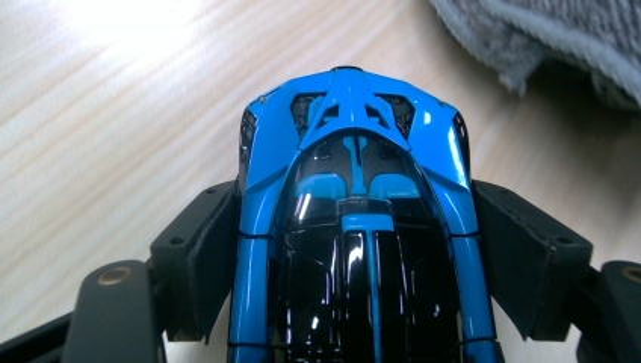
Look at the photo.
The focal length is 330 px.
[request] Is the car @ (x=356, y=220) less than 100 mm away from where the picture was taken? Reply YES or NO.
[reply] YES
[request] Let me check the distance from the spot at pixel (x=442, y=120) to the car @ (x=356, y=220).
[reply] Around 37 mm.
[request] Quick one: the spot at pixel (x=79, y=189) or the spot at pixel (x=262, y=215), which is farther out from the camera?
[reply] The spot at pixel (x=79, y=189) is farther.
[request] How far into the scene is the spot at pixel (x=594, y=215), counting from the camera?
[reply] Maybe 114 mm.
[request] If you measured from the camera, how much farther would the spot at pixel (x=171, y=56) be than the spot at pixel (x=442, y=120)?
[reply] 48 mm, approximately.
[request] The spot at pixel (x=387, y=198) — depth?
[reply] Its depth is about 76 mm.
[request] Estimate the real-world distance between the spot at pixel (x=594, y=215) and the spot at pixel (x=79, y=189).
[reply] They're about 177 mm apart.
[request] What's the spatial distance between the spot at pixel (x=262, y=215) and the spot at pixel (x=236, y=295)?
[reply] I get 18 mm.
